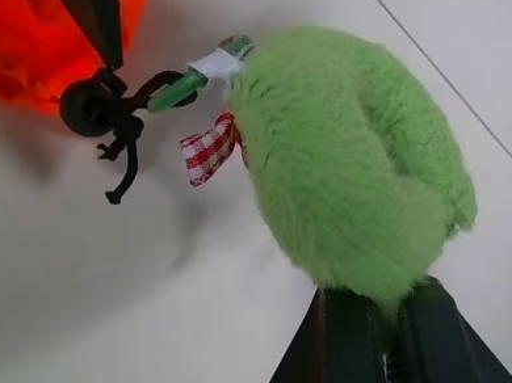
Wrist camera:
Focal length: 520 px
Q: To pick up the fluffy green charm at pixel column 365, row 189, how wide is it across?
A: About 1.9 in across.
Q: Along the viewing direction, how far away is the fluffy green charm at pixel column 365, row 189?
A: I'd say 3.1 in.
